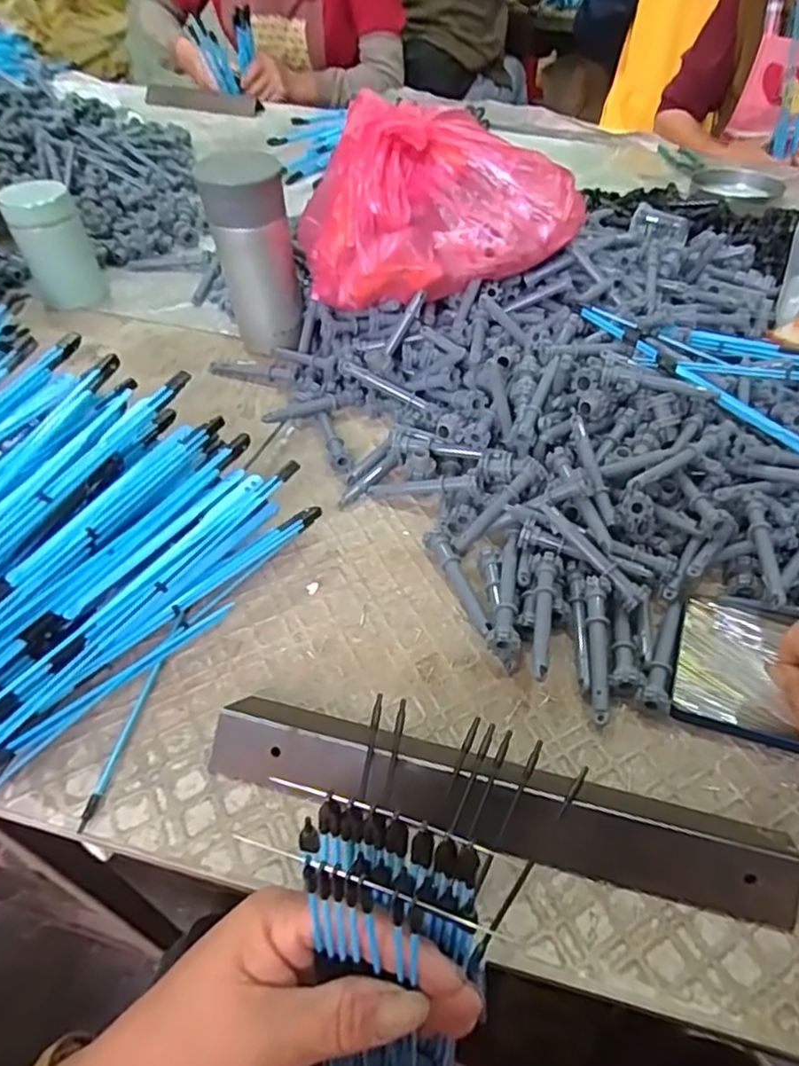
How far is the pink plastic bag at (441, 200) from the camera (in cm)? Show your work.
Edge pixels: (300, 218), (584, 218)
True span ≈ 26.2 cm
Span in the image = 584 - 300 = 284 px
Focal length ≈ 660 px
Depth = focal length * true span / span in the image = 660 * 26.2 / 284 = 60.9 cm
